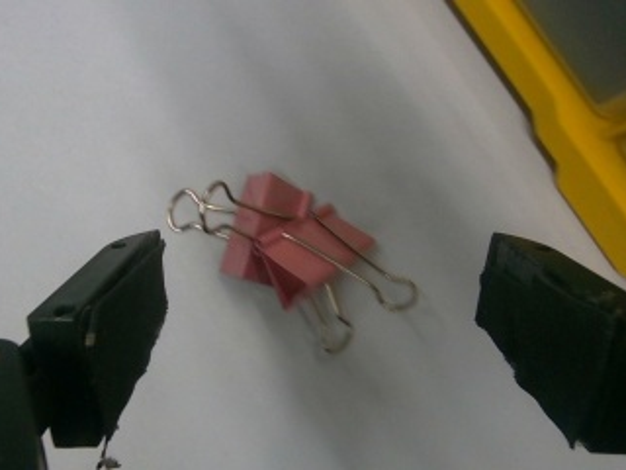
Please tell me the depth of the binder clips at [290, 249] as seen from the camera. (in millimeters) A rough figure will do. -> 157 millimeters
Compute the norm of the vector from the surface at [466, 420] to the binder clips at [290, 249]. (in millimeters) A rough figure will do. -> 106 millimeters
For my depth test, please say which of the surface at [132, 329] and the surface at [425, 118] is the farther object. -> the surface at [425, 118]
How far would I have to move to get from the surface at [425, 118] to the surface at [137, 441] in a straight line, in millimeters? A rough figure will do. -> 183 millimeters
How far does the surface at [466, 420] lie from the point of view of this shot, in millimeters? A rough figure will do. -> 184 millimeters
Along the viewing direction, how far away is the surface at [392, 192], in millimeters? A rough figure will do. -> 189 millimeters
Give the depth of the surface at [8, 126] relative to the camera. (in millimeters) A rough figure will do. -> 167 millimeters
